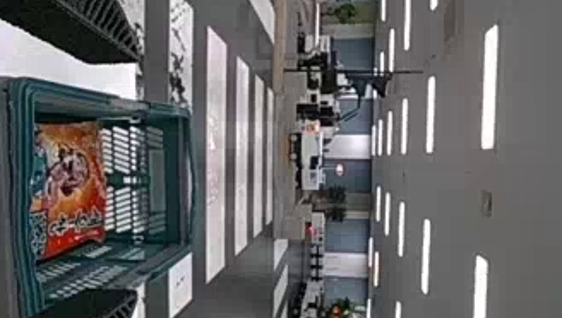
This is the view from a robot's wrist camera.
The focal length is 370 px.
Q1. Give the depth of the surface at <472, 284> relative to the camera. Use meters. Leave out the unit.
A1. 4.18

Q2. From the camera, how far is the surface at <252, 168>, in meters? Leave out the unit.
A2. 5.00

Q3. In this picture, how far from the camera is the surface at <557, 135>, in meters? Leave out the unit.
A3. 2.73

Q4. Could you work out the distance between the surface at <129, 270> and the surface at <346, 103>, in meters? Leave out the unit.
A4. 13.89

Q5. Any idea how far the surface at <557, 135> is from the surface at <252, 168>, in meters? Leave out the unit.
A5. 3.34

Q6. closest to cam between the surface at <432, 147> and the surface at <346, 103>?
A6. surface at <432, 147>

Q7. Who's farther from the camera here, the surface at <230, 35> or the surface at <129, 270>?
A7. surface at <230, 35>

Q8. What's the as-the-crow-flies distance from the surface at <432, 147> to the surface at <472, 284>, in meters? Leave out the unit.
A8. 2.60

